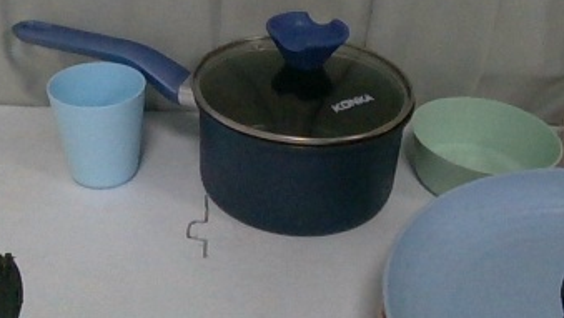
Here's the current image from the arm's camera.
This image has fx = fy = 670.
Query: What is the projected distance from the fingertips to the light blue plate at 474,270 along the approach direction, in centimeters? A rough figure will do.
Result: 25
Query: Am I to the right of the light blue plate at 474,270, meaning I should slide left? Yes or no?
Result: no
